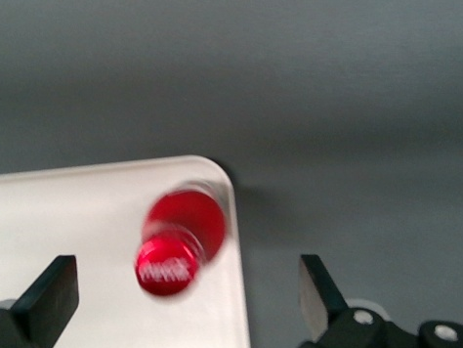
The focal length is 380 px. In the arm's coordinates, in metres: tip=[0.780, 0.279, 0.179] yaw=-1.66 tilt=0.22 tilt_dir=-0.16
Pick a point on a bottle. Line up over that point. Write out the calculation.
Bottle: pixel (174, 245)
Where the gripper would land: (185, 254)
Error right in the picture ≈ -0.005 m
Error up in the picture ≈ 0.005 m
Picture right, in the arm's axes = (cos(yaw), sin(yaw)) = (cos(-1.66), sin(-1.66)) = (-0.089, -0.996)
Picture up, in the arm's axes = (-sin(yaw), cos(yaw)) = (0.996, -0.089)
Move = error right × picture right + error up × picture up = -0.005 × (-0.089, -0.996) + 0.005 × (0.996, -0.089) = (0.005, 0.005) m
New position = tip + move = (0.780, 0.279) + (0.005, 0.005) = (0.785, 0.284) m
Length of the move = √(0.005² + 0.005²) = 0.007 m
Lined up before moving (within 0.02 m)? 0.007 < 0.02, so yes
